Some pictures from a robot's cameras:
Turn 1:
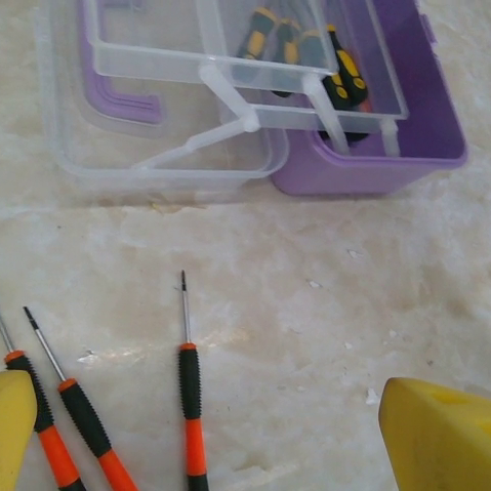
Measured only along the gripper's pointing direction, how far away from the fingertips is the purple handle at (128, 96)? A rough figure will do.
26 cm
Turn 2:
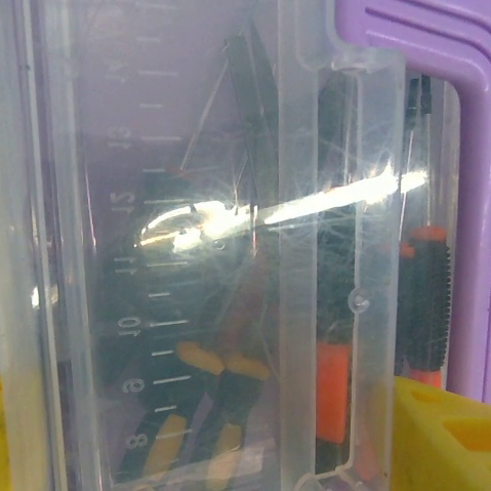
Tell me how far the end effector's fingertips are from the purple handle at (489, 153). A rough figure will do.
9 cm
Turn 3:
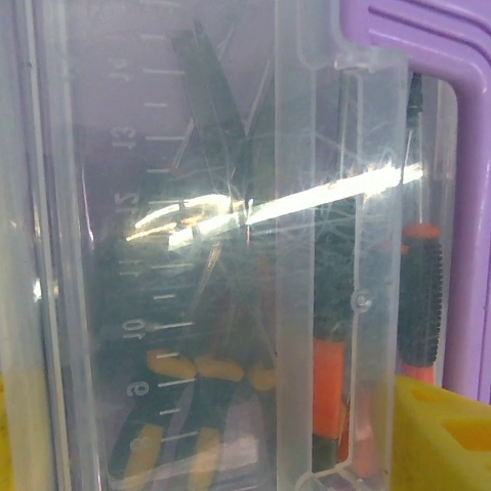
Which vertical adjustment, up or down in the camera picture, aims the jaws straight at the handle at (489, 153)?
Up
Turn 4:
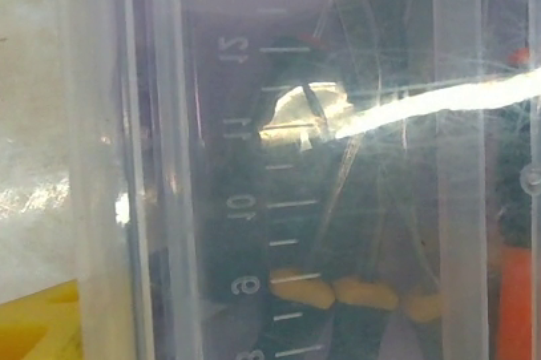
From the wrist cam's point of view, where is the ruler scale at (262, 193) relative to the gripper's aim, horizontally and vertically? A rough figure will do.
Left: 1 cm, up: 3 cm
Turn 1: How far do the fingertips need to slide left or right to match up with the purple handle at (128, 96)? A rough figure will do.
Left: 6 cm
